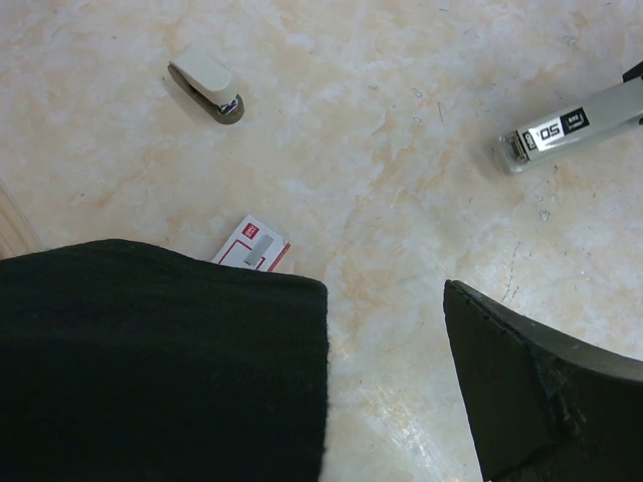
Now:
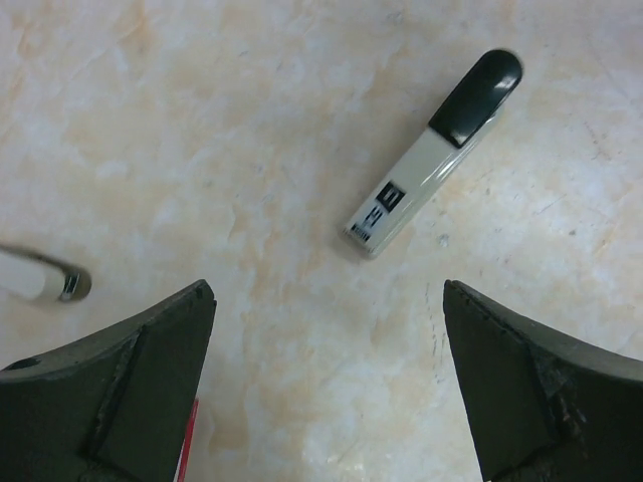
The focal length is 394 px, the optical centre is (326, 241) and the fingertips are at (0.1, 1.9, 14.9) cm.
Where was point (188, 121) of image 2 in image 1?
[378, 35]
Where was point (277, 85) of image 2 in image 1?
[459, 44]
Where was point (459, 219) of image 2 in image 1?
[563, 205]
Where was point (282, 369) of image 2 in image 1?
[372, 254]
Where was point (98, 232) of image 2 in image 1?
[267, 80]
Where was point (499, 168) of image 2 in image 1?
[610, 182]
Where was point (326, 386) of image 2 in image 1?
[402, 284]
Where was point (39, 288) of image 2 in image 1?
[220, 86]
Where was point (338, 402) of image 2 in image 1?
[407, 301]
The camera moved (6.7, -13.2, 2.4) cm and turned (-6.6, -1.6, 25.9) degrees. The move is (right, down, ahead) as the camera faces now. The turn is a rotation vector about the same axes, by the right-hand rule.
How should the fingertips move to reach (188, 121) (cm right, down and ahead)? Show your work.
In image 1: (378, 35)
Lens distortion: small
Without the rotation = (378, 35) rotated by (6.6, 1.6, -25.9) degrees = (280, -30)
Shift in y = -30 - 121 = -151 px
Pixels from centre = -30 - 241 = -271 px
Depth = (focal length · move down - pixels from centre · move ahead) / shift = (394 · (-13.2) - (-271) · 2.4) / (-151) = (-5200.8 - (-650.4)) / (-151) = -4550.4 / (-151) = 30.1 cm
Right of the camera ≈ -10.7 cm
Down from the camera ≈ -9.3 cm
From the fingertips = (right, down, depth) - fingertips = (-10.7, -9.3, 30.1) - (0.1, 1.9, 14.9) = (-10.8, -11.2, 15.2) cm
Between the fingers? no
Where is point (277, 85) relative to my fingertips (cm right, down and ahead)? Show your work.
In image 1: (459, 44)
Lens distortion: small
Without the rotation = (459, 44) rotated by (6.6, 1.6, -25.9) degrees = (363, -62)
Shift in y = -62 - 85 = -147 px
Pixels from centre = -62 - 241 = -303 px
Depth = (focal length · move down - pixels from centre · move ahead) / shift = (394 · (-13.2) - (-303) · 2.4) / (-147) = (-5200.8 - (-727.2)) / (-147) = -4473.6 / (-147) = 30.4 cm
Right of the camera = (x - centre x) · depth / focal length = (277 - 326) · 30.4 / 394 = -3.8 cm
Down from the camera = (y - centre y) · depth / focal length = (85 - 241) · 30.4 / 394 = -12.0 cm
From the fingertips = (right, down, depth) - fingertips = (-3.8, -12.0, 30.4) - (0.1, 1.9, 14.9) = (-3.9, -13.9, 15.5) cm
Between the fingers? no
